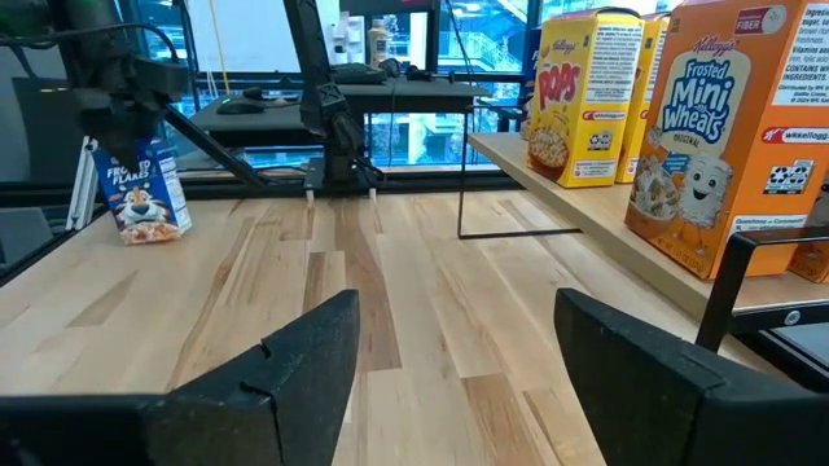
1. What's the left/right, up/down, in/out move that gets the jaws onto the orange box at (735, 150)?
4.9 inches right, 1.0 inches up, 3.3 inches forward.
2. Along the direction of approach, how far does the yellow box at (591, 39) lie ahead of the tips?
Roughly 8.4 inches.
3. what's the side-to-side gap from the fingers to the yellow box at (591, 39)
4.1 inches right.
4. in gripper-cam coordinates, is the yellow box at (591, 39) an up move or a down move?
Up.
